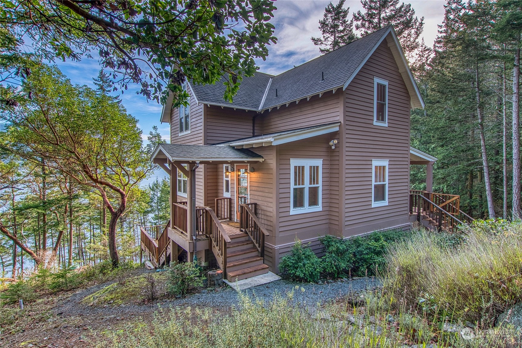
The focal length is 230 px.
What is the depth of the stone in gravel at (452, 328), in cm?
292.3
